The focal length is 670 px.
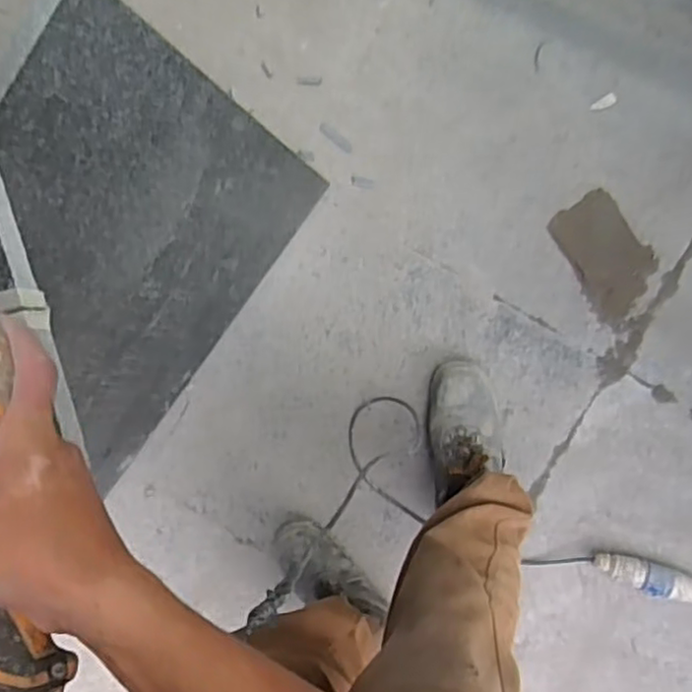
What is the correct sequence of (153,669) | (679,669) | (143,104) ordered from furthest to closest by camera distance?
(679,669)
(143,104)
(153,669)

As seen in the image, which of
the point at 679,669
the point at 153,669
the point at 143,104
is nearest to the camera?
the point at 153,669

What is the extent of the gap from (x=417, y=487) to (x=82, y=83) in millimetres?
759

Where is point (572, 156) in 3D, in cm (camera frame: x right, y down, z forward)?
(35.4, -29.3, 104.6)

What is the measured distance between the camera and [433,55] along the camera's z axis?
1073 mm

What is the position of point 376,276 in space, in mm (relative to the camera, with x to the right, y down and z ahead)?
(52, -112, 1111)

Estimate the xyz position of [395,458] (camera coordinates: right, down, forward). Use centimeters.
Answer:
(8.5, 19.3, 112.0)

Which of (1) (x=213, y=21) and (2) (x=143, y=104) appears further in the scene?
(1) (x=213, y=21)

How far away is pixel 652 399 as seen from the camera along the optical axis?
104.3 cm

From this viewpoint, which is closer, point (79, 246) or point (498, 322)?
point (79, 246)

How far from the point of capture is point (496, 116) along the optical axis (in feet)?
3.48

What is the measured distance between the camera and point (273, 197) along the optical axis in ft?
3.25

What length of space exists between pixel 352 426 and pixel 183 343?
30.7 centimetres

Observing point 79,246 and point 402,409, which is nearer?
point 79,246

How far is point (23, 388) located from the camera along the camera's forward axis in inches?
13.00

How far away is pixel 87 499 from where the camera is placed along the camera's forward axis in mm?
316

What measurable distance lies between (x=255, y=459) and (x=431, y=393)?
0.33 m

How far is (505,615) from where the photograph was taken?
2.319 ft

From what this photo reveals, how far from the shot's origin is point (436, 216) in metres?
1.09

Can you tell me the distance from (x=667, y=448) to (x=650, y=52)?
2.002 ft

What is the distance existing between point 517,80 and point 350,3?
0.930ft

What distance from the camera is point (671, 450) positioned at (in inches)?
40.82

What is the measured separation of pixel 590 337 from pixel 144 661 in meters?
0.93
